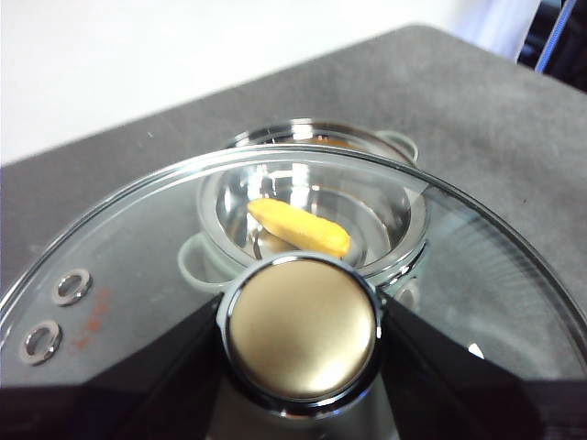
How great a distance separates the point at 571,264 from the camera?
539 millimetres

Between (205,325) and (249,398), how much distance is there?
0.02 meters

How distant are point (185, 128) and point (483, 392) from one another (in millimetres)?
710

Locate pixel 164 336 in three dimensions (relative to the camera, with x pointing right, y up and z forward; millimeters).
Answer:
(-32, -27, 98)

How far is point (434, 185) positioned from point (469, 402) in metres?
0.15

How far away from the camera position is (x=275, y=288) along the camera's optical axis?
107 mm

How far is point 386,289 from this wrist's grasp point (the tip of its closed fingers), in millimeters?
214

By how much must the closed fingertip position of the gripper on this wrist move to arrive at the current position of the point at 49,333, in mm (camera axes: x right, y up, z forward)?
(-99, -18, 33)

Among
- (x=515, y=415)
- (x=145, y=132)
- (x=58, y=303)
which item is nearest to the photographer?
(x=515, y=415)

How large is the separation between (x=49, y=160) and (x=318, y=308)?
686 mm

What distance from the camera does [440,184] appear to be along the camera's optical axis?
20.2 centimetres

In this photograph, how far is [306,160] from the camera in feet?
0.72

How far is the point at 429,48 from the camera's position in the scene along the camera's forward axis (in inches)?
37.42

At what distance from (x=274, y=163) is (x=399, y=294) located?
15.4 centimetres

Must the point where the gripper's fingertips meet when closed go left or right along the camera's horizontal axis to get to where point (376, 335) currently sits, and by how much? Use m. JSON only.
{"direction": "right", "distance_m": 0.019}

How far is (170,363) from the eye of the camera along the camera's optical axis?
8.7cm

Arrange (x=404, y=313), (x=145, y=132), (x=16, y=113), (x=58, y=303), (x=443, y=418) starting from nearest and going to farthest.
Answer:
(x=443, y=418) < (x=404, y=313) < (x=58, y=303) < (x=16, y=113) < (x=145, y=132)

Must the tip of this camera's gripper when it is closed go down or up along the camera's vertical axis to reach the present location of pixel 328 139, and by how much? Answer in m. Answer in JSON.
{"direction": "up", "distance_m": 0.123}

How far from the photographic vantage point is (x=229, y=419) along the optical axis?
0.365 ft

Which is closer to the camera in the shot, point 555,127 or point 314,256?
point 314,256

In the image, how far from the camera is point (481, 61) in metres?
0.91

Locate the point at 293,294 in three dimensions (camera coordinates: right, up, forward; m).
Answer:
(-0.002, -0.019, 0.105)

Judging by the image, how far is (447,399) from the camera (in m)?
0.08

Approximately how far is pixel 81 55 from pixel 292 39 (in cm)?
41.2

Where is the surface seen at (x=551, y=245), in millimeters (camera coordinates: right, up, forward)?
(336, -33, 559)

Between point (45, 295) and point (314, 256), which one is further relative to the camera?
point (45, 295)

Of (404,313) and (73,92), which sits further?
(73,92)
